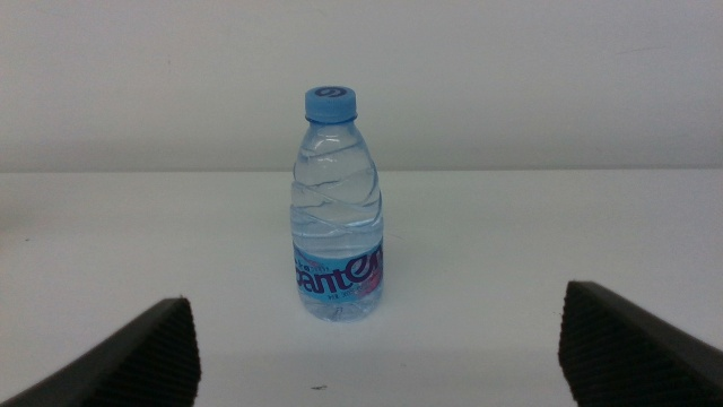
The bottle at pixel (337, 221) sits 32 cm from the camera.
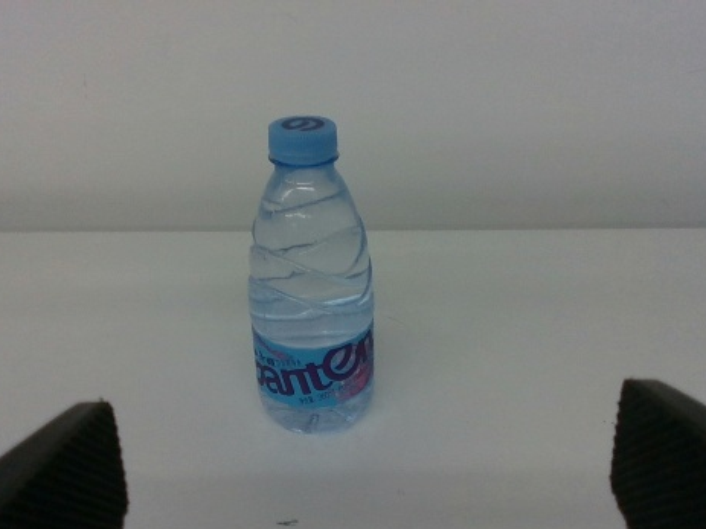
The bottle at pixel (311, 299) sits 32 cm from the camera.
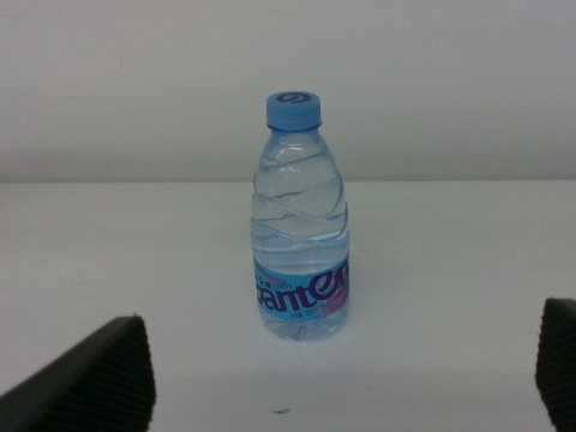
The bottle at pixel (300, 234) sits 32 cm from the camera.
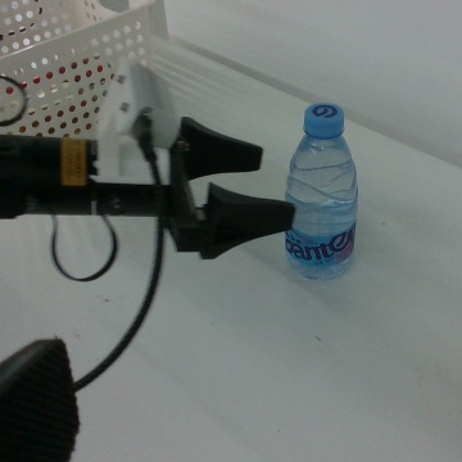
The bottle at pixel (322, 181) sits 47 cm from the camera.
